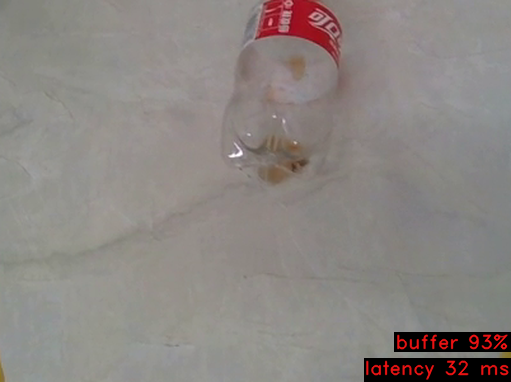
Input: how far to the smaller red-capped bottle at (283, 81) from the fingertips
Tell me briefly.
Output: I estimate 194 mm.
